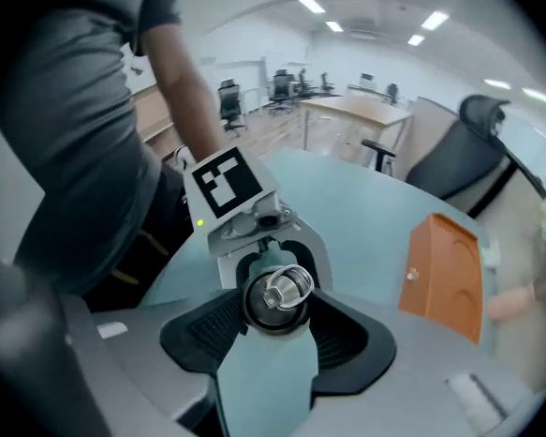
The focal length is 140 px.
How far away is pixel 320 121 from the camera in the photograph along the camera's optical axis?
2763 millimetres

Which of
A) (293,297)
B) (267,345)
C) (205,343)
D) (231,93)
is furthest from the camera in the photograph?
(231,93)

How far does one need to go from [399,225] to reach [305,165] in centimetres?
29.9

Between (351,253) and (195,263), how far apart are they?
30.3 centimetres

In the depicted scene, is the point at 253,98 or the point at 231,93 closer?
the point at 231,93

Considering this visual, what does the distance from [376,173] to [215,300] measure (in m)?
0.494

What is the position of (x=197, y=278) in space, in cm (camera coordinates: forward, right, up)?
(23.3, -14.2, -11.2)

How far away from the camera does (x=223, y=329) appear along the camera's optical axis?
6.7 centimetres

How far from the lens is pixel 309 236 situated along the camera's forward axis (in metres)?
0.153

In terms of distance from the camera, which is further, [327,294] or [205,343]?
[327,294]

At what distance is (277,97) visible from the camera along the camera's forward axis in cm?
358.2

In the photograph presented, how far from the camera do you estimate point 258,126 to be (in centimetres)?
275.6

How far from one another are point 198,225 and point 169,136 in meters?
3.300

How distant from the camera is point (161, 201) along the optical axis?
0.259 m

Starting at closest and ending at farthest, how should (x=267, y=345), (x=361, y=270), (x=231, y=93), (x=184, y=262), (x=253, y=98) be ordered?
(x=267, y=345) < (x=361, y=270) < (x=184, y=262) < (x=231, y=93) < (x=253, y=98)

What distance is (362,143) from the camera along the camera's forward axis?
78.1 centimetres

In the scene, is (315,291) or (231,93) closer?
(315,291)

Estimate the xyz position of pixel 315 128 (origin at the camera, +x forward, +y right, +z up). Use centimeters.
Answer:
(251.6, 84.4, 184.5)

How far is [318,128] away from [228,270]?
3.193m

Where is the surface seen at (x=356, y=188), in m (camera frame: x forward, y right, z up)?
(0.335, 0.220, 0.082)

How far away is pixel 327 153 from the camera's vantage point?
1900mm

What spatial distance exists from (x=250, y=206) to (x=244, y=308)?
0.087 meters

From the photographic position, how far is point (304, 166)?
0.401m
